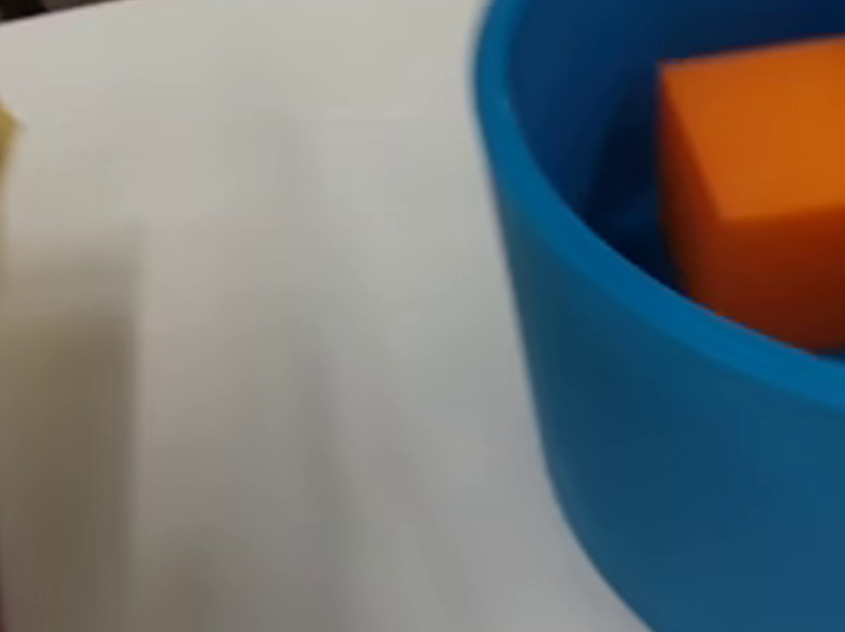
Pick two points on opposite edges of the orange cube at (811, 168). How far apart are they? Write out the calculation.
Actual size ≈ 7.5 cm
Edge pixels: (801, 40), (825, 348)
Size in the image = sqrt((825 - 801)^2 + (348 - 40)^2) = 309 px
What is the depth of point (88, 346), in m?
0.280
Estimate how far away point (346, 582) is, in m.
0.226
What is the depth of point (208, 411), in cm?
26.1
